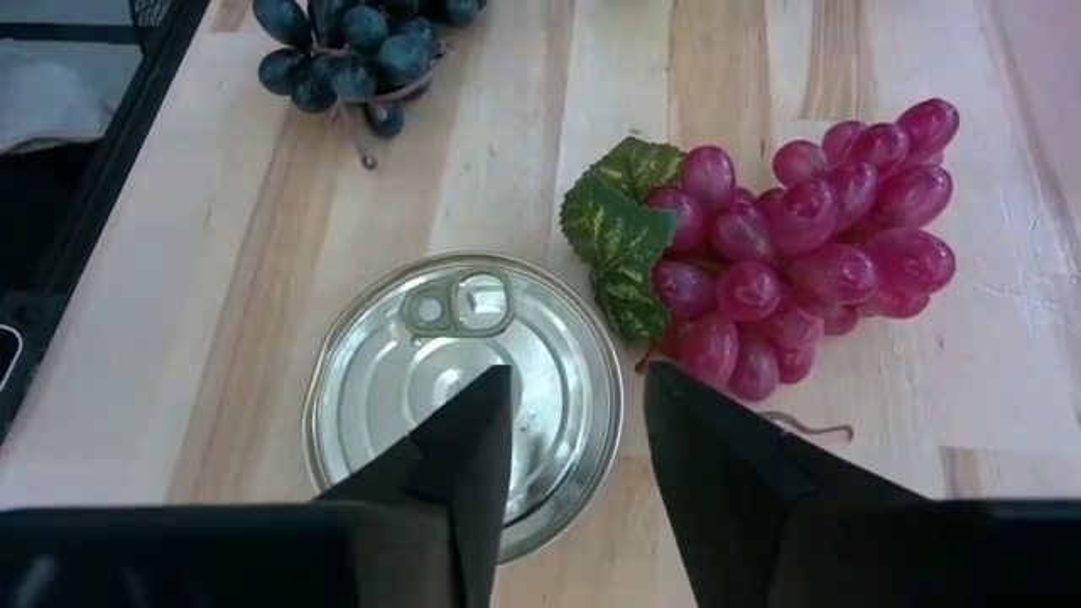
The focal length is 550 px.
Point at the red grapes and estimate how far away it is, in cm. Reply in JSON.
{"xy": [794, 237], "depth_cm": 15.3}
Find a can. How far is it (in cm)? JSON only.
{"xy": [392, 382], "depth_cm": 15.3}
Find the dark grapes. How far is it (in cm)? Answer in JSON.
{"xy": [360, 48], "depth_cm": 20.8}
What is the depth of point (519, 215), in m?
0.217
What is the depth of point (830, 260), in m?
0.151
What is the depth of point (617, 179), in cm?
17.3
